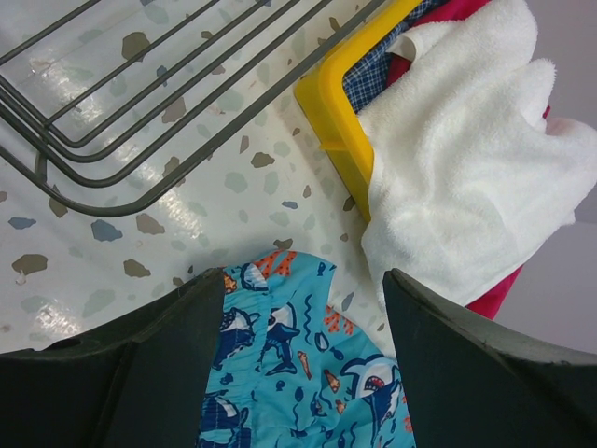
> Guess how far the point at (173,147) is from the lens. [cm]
around 24.3 cm
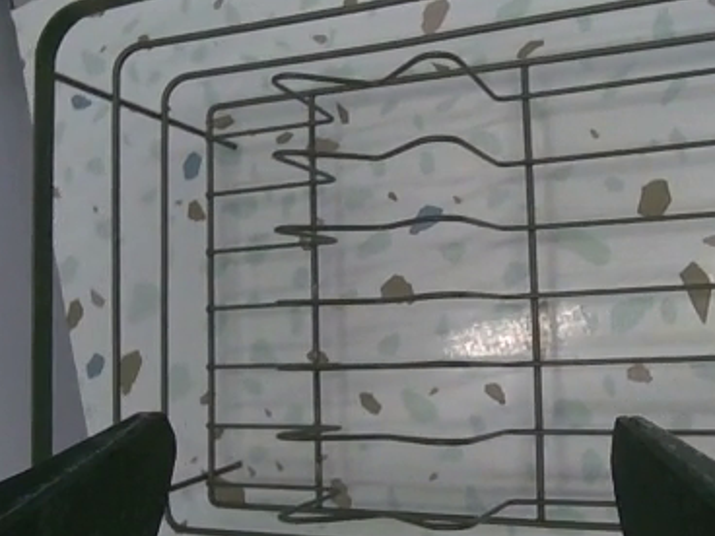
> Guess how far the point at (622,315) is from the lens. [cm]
around 33.6 cm
